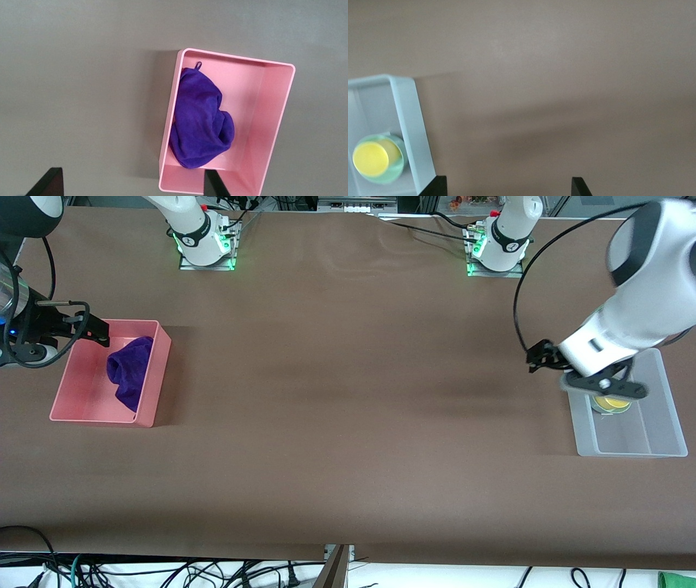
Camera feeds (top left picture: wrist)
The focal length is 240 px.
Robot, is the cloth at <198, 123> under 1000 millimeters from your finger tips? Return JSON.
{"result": true}
